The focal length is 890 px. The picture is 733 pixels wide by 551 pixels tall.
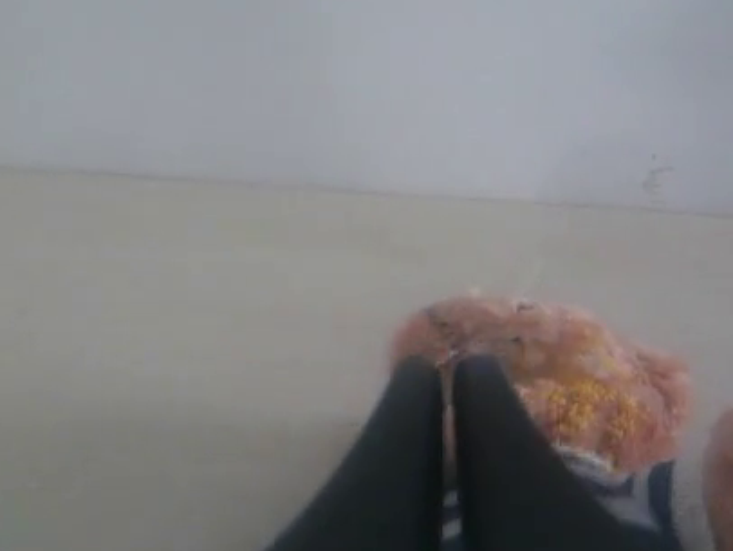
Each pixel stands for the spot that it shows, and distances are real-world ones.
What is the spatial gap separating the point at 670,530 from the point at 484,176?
441 millimetres

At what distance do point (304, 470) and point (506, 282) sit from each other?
214 mm

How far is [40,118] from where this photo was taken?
2.295ft

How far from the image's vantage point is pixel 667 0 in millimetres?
598

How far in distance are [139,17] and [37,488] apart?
0.365 metres

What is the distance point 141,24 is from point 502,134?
277mm

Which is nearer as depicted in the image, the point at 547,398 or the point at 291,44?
the point at 547,398

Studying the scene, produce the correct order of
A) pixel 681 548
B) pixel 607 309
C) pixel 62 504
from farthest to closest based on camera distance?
pixel 607 309, pixel 62 504, pixel 681 548

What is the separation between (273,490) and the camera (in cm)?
41.3

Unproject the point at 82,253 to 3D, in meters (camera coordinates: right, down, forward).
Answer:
(-0.183, -0.015, 0.598)

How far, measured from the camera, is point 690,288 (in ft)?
1.899

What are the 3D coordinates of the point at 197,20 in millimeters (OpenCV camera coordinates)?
(-122, -185, 645)

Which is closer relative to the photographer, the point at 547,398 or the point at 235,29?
the point at 547,398

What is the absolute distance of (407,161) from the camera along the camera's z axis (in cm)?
68.6

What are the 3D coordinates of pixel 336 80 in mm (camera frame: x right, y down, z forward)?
(-23, -145, 656)

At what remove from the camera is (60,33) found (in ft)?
2.171

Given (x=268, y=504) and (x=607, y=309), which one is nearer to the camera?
(x=268, y=504)

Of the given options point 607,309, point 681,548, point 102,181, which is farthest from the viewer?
point 102,181

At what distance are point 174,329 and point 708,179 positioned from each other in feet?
1.353

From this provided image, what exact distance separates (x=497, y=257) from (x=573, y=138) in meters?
0.124

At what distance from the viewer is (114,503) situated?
0.406 metres

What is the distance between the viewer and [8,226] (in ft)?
2.060

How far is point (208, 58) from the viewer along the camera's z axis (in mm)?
659
